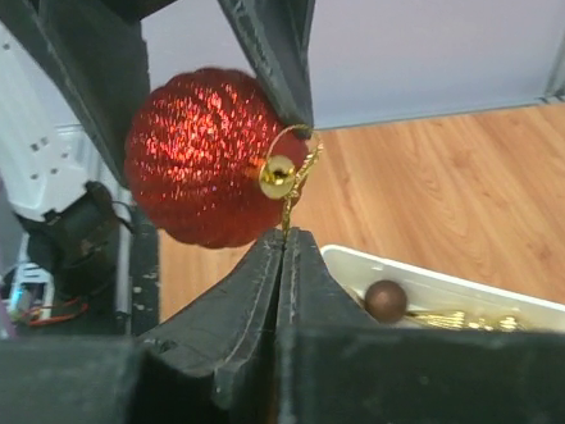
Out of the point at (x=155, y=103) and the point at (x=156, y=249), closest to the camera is the point at (x=155, y=103).
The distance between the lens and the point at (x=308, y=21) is 0.174 m.
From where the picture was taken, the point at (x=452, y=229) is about 0.698 m away.
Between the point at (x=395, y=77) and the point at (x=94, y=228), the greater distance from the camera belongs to the point at (x=395, y=77).
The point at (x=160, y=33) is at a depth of 0.775 m.
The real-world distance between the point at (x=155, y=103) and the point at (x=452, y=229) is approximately 0.597 m.
